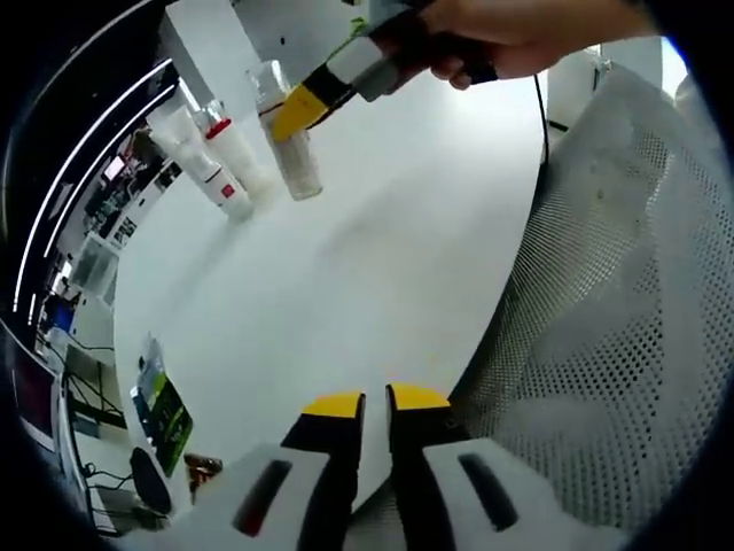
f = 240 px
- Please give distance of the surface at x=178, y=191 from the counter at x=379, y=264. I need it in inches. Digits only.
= 30.2
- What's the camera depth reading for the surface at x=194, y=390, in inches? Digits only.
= 7.0
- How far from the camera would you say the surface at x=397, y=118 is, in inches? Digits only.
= 13.4
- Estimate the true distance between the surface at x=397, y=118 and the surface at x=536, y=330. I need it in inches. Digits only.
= 14.5
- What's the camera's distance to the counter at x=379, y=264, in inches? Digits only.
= 7.7
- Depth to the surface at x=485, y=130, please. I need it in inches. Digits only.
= 10.5
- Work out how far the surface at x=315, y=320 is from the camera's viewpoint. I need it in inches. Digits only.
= 7.3
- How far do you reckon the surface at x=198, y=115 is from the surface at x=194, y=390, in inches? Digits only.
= 12.8
